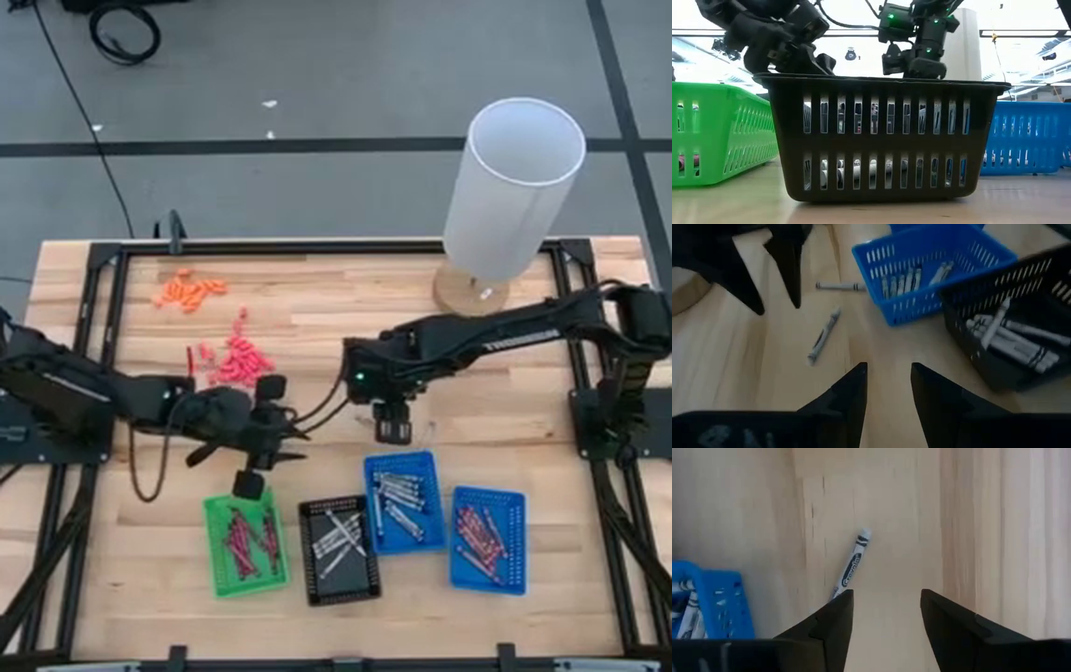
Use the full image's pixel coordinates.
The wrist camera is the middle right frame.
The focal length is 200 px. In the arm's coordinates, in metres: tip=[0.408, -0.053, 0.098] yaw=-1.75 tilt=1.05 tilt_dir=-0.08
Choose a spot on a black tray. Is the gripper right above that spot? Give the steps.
Black tray: at (1021, 329)
Where the gripper would land: (901, 425)
Error right in the image ≈ 0.134 m
Error up in the image ≈ 0.085 m
Image right, in the arm's axes = (cos(yaw), sin(yaw)) = (cos(-1.75), sin(-1.75)) = (-0.178, -0.984)
Image up, in the arm's axes = (-sin(yaw), cos(yaw)) = (0.984, -0.178)
Move = error right × image right + error up × image up = 0.134 × (-0.178, -0.984) + 0.085 × (0.984, -0.178) = (0.060, -0.147) m
Target = tip + move = (0.408, -0.053) + (0.060, -0.147) = (0.468, -0.200) m
Length of the move = √(0.060² + (-0.147)²) = 0.159 m
Lined up (within 0.02 m)? 0.159 ≥ 0.02, so no
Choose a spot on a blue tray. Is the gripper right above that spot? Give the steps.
Blue tray: at (934, 273)
Where the gripper would land: (901, 425)
Error right in the image ≈ 0.065 m
Error up in the image ≈ 0.194 m
Image right, in the arm's axes = (cos(yaw), sin(yaw)) = (cos(-1.75), sin(-1.75)) = (-0.178, -0.984)
Image up, in the arm's axes = (-sin(yaw), cos(yaw)) = (0.984, -0.178)
Move = error right × image right + error up × image up = 0.065 × (-0.178, -0.984) + 0.194 × (0.984, -0.178) = (0.179, -0.098) m
Target = tip + move = (0.408, -0.053) + (0.179, -0.098) = (0.587, -0.151) m
Length of the move = √(0.179² + (-0.098)²) = 0.204 m
Lined up (within 0.02 m)? 0.204 ≥ 0.02, so no
